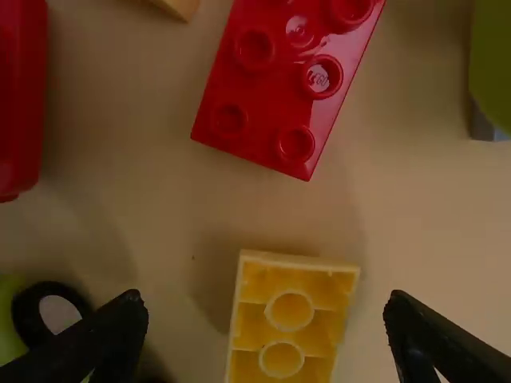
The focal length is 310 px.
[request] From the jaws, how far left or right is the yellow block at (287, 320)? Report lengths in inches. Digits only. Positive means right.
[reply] +0.3
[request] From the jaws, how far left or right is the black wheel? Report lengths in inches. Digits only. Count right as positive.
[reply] -2.4
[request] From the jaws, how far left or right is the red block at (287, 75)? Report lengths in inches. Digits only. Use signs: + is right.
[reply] +0.2
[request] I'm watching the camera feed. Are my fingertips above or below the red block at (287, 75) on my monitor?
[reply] below
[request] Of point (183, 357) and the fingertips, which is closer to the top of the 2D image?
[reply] the fingertips
